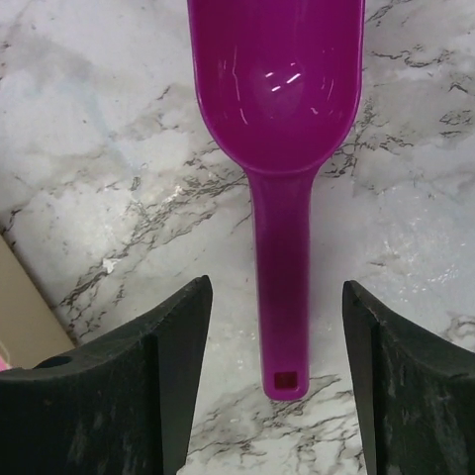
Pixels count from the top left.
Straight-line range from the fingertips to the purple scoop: 82 mm.
